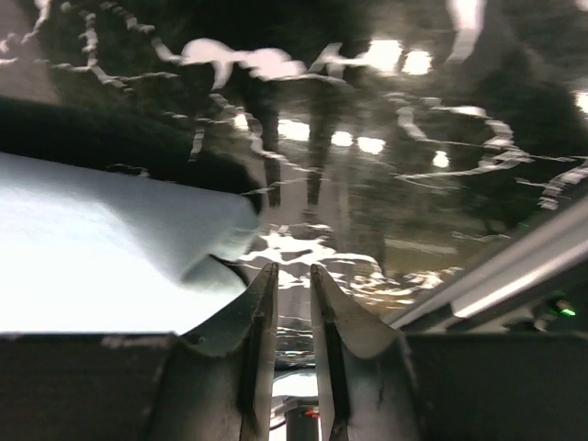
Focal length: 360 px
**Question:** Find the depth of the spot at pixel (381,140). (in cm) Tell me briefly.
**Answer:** Somewhere near 11.2 centimetres.

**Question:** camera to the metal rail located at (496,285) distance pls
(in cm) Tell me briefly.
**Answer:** Maybe 21.6 centimetres.

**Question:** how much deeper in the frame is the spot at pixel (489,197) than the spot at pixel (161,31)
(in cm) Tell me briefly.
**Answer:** 5.5 centimetres more distance.

